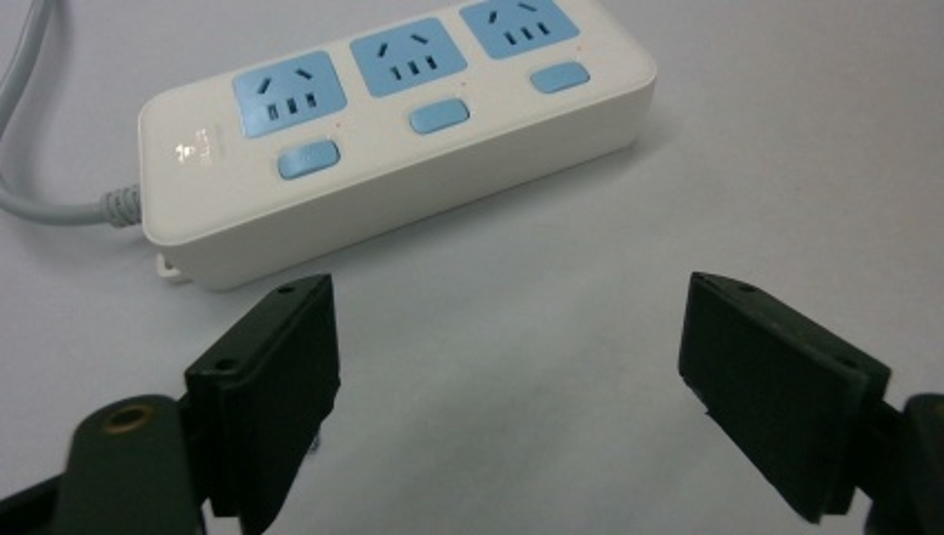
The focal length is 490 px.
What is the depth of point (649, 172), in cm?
17.3
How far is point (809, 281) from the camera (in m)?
0.15
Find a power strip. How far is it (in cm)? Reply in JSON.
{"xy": [388, 123], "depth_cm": 15.1}
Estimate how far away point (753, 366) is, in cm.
7.7
